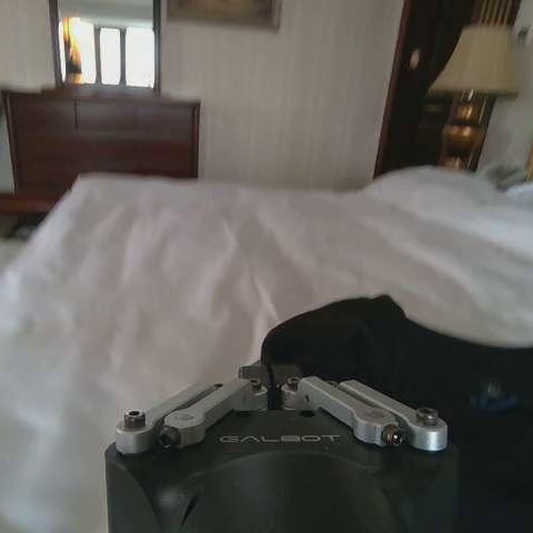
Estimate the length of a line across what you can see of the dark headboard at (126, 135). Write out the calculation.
Real span: about 112.2 cm
Edge pixels: (10, 141), (197, 132)
Apparent span = sqrt((197 - 10)^2 + (141 - 132)^2) = 187 px
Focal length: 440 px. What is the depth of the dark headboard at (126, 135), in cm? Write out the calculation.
Depth = focal length * real span / apparent span = 440 * 112.2 / 187 = 264.0 cm
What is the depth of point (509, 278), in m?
0.79
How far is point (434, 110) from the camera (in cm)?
324.3
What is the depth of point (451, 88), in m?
2.17
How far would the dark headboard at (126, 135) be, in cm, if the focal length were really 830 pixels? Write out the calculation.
Depth = focal length * real span / apparent span = 830 * 112.2 / 187 = 498.0 cm
